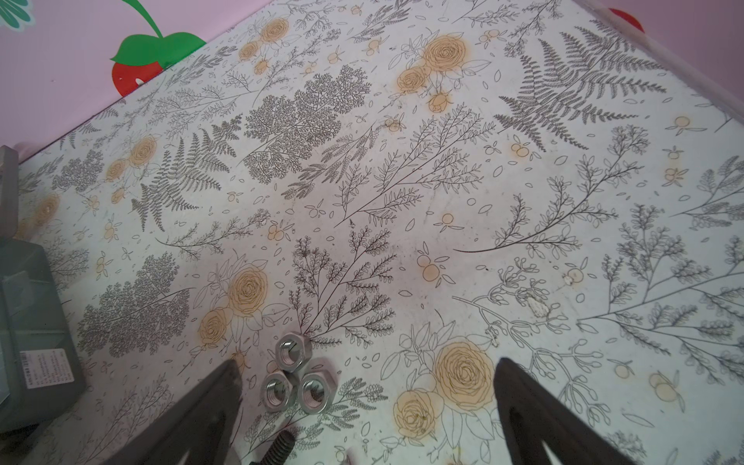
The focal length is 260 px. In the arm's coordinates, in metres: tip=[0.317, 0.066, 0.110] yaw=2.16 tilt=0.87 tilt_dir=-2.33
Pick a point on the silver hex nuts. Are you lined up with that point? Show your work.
Silver hex nuts: pixel (293, 355)
Going straight down, the gripper lands at: (403, 359)
Offset right in the image ≈ -0.084 m
Offset up in the image ≈ 0.001 m
Image right, in the arm's axes = (cos(yaw), sin(yaw)) = (cos(2.16), sin(2.16)) = (-0.556, 0.831)
Image up, in the arm's axes = (-sin(yaw), cos(yaw)) = (-0.831, -0.556)
Move = offset right · image right + offset up · image up = -0.084 · (-0.556, 0.831) + 0.001 · (-0.831, -0.556) = (0.046, -0.070) m
Goal = tip + move = (0.317, 0.066) + (0.046, -0.070) = (0.363, -0.004) m
Length of the move = √(0.046² + (-0.070)²) = 0.084 m
Lined up (within 0.02 m)? 0.084 ≥ 0.02, so no
